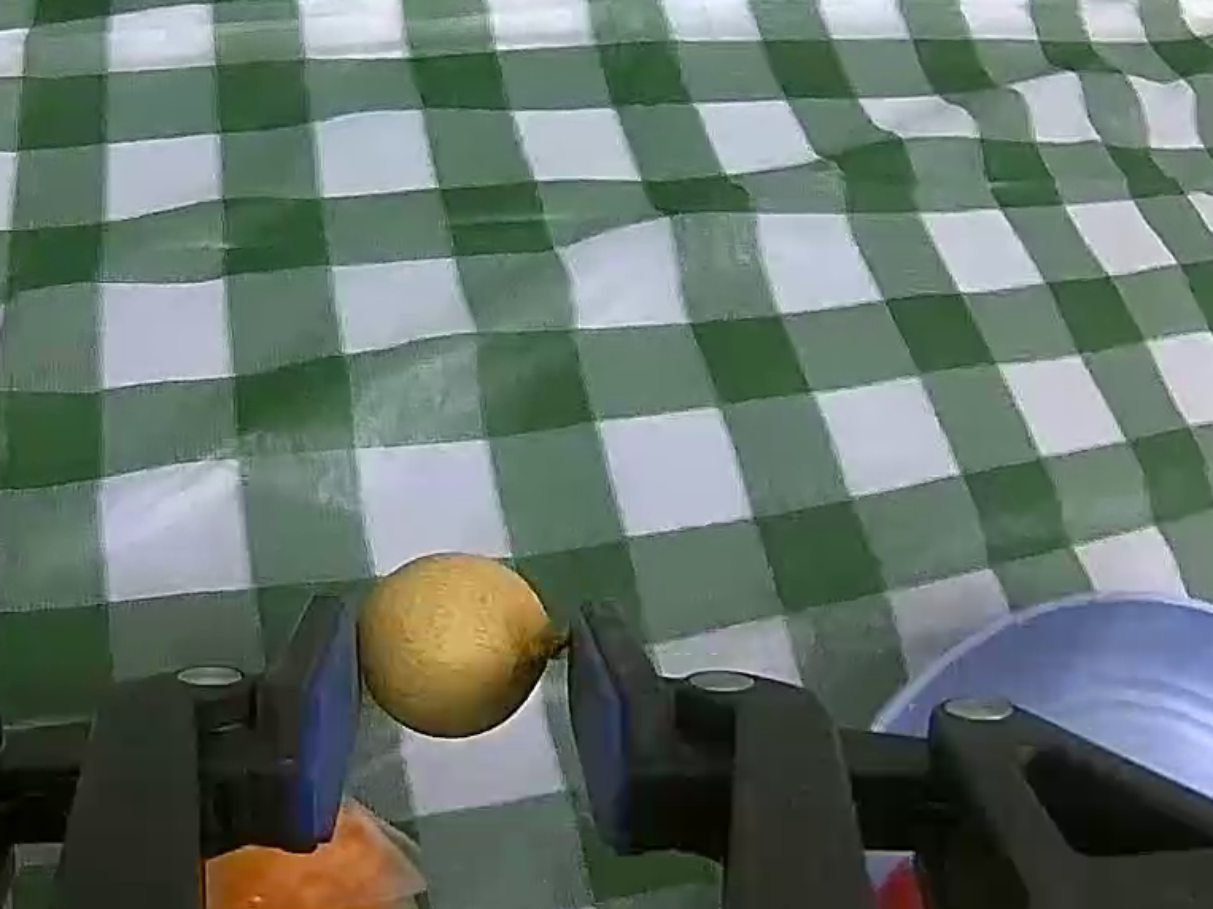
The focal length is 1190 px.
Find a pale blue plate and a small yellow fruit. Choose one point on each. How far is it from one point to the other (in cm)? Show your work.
Pale blue plate: at (1186, 688), depth ≈ 24.3 cm
Small yellow fruit: at (463, 639), depth ≈ 13.3 cm
Difference in the image plane ≈ 18.3 cm
Depth difference = 24.3 - 13.3 = 11.0 cm
Distance = √(difference in the image plane² + depth difference²) = √(18.3² + 11.0²) = 21.4 cm
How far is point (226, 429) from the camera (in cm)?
27.4
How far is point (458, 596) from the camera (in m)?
0.136
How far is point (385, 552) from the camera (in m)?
0.262
